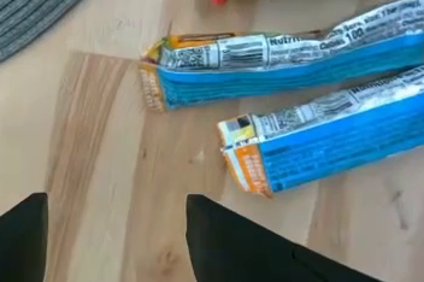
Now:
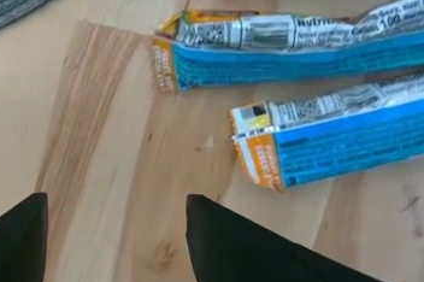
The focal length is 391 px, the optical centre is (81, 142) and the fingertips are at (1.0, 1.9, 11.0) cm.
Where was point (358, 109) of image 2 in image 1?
[334, 115]
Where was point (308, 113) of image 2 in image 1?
[289, 123]
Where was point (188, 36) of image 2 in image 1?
[170, 61]
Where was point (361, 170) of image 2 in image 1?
[342, 172]
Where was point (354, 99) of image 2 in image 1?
[330, 106]
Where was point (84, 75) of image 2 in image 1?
[79, 100]
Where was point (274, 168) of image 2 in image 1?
[261, 175]
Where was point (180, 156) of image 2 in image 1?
[173, 170]
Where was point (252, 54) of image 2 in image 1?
[231, 73]
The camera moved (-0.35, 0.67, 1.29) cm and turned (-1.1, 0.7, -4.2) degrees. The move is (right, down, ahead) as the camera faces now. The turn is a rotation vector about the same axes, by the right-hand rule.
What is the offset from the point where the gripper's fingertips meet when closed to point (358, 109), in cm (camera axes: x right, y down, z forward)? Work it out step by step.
In image 1: (334, 115)
Lens distortion: small
Corrected for the turn = (334, 115) rotated by (1.1, -0.7, 4.2) degrees = (329, 126)
Disparity in x = 329 - 358 = -29 px
Pixels from centre = 329 - 81 = 248 px
Depth = (focal length * move right - pixels from centre * move ahead) / disparity = (391 * (-0.35) - 248 * 1.29) / (-29) = (-136.85 - 319.92) / (-29) = -456.77 / (-29) = 15.8 cm
Right of the camera = (x - centre x) * depth / focal length = (358 - 81) * 15.8 / 391 = 11.2 cm
Down from the camera = (y - centre y) * depth / focal length = (109 - 142) * 15.8 / 391 = -1.3 cm
Offset = (right, down, depth) - fingertips = (11.2, -1.3, 15.8) - (1.0, 1.9, 11.0) = (10.2, -3.2, 4.8) cm
Between the fingers? no
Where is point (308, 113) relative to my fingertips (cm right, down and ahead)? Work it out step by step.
In image 1: (289, 123)
Lens distortion: small
Corrected for the turn = (289, 123) rotated by (1.1, -0.7, 4.2) degrees = (284, 131)
Disparity in x = 284 - 308 = -24 px
Pixels from centre = 284 - 81 = 203 px
Depth = (focal length * move right - pixels from centre * move ahead) / disparity = (391 * (-0.35) - 203 * 1.29) / (-24) = (-136.85 - 261.87) / (-24) = -398.72 / (-24) = 16.6 cm
Right of the camera = (x - centre x) * depth / focal length = (308 - 81) * 16.6 / 391 = 9.6 cm
Down from the camera = (y - centre y) * depth / focal length = (113 - 142) * 16.6 / 391 = -1.2 cm
Offset = (right, down, depth) - fingertips = (9.6, -1.2, 16.6) - (1.0, 1.9, 11.0) = (8.6, -3.1, 5.6) cm
Between the fingers? no
